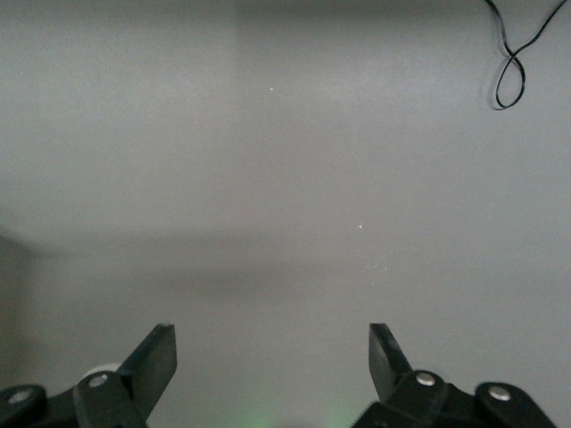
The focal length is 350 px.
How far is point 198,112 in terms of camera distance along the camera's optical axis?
539mm

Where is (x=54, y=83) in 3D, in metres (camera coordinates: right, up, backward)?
(-0.368, 0.209, -0.540)

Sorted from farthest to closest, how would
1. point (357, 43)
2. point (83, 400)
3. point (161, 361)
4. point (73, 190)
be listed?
1. point (73, 190)
2. point (357, 43)
3. point (161, 361)
4. point (83, 400)

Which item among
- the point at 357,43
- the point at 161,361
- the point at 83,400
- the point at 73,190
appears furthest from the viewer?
the point at 73,190

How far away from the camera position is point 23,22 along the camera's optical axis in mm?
523

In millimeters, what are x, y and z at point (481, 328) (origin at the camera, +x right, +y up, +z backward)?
(336, -197, -595)

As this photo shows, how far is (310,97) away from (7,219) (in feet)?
1.836

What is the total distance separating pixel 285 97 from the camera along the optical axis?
20.76 inches

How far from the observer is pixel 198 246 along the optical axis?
58.8 centimetres

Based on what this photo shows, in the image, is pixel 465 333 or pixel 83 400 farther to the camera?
pixel 465 333

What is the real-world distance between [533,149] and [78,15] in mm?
723

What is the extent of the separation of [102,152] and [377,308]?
531 mm

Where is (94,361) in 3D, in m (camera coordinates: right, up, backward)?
(-0.368, -0.278, -0.650)

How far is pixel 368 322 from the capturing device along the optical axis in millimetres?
604

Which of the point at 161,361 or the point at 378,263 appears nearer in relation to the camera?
the point at 161,361

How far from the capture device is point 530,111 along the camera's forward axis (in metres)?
0.514

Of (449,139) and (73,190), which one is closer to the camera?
(449,139)

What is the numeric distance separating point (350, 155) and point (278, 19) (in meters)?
0.227

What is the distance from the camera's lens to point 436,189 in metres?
0.546

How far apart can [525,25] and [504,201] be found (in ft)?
0.843

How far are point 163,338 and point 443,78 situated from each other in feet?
1.743

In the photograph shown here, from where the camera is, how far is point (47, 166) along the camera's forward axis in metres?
0.571

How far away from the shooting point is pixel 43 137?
0.561 m
